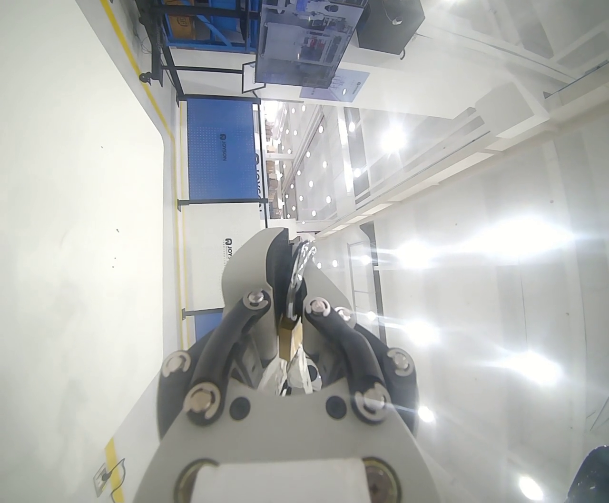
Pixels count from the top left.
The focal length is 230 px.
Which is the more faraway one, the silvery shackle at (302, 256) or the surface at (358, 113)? surface at (358, 113)
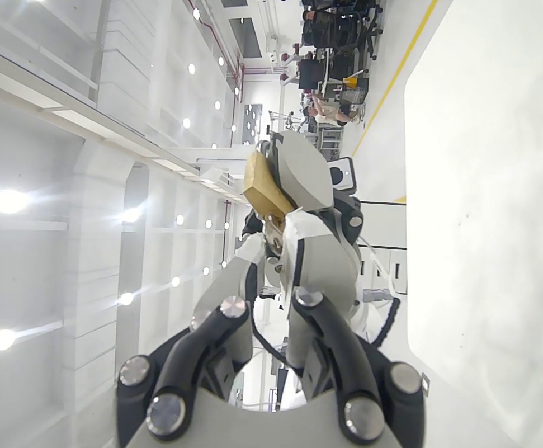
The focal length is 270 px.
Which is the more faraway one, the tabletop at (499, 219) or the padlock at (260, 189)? tabletop
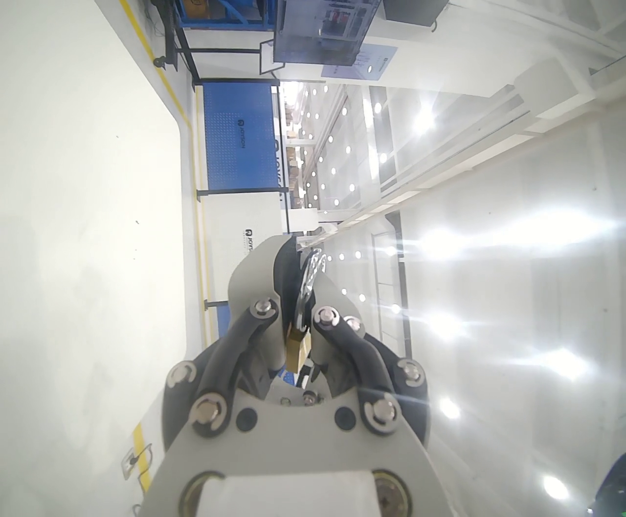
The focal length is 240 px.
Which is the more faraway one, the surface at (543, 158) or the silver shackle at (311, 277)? surface at (543, 158)
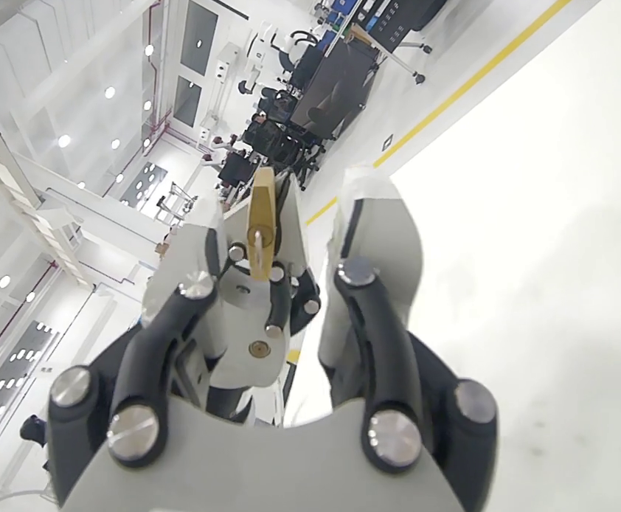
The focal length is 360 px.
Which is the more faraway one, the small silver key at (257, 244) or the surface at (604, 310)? surface at (604, 310)
